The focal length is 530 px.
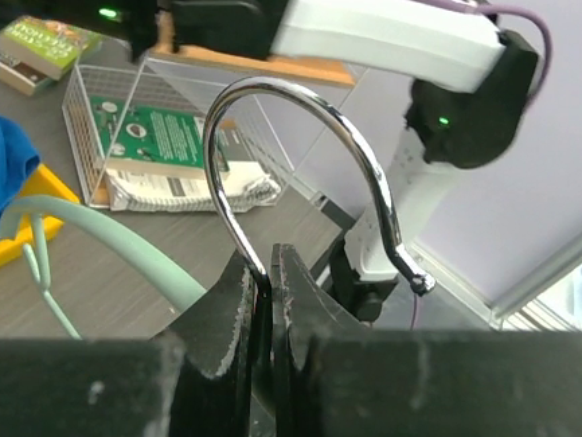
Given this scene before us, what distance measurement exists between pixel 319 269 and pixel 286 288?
0.718m

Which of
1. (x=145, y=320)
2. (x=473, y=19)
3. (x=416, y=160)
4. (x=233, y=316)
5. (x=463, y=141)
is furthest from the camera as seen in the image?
(x=145, y=320)

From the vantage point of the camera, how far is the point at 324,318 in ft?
0.297

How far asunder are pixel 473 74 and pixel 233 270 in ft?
1.155

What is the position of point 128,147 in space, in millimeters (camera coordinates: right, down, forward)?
(-223, -98, 713)

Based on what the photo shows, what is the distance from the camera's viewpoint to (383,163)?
3.081ft

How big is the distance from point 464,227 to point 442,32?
0.600 meters

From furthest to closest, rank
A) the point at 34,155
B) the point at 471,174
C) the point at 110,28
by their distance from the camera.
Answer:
the point at 471,174
the point at 34,155
the point at 110,28

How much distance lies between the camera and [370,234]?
596 millimetres

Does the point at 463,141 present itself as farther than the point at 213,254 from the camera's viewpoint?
No

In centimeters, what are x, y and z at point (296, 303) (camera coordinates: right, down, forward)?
(0.1, 1.5, 9.7)

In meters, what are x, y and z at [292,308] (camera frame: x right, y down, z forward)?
(0.000, 0.016, 0.094)

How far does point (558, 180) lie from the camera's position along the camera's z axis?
821mm

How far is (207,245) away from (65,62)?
0.351 meters

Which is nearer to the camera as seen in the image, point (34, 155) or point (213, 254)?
point (34, 155)

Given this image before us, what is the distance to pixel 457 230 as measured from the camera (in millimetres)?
935

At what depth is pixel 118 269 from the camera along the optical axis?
0.640 meters

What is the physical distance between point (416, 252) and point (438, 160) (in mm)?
502

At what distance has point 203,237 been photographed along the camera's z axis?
741 mm

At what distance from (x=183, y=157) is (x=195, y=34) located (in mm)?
455

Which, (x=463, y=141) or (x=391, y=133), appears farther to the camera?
(x=391, y=133)

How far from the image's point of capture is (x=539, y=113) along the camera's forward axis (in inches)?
30.98

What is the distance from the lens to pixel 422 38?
1.236 feet
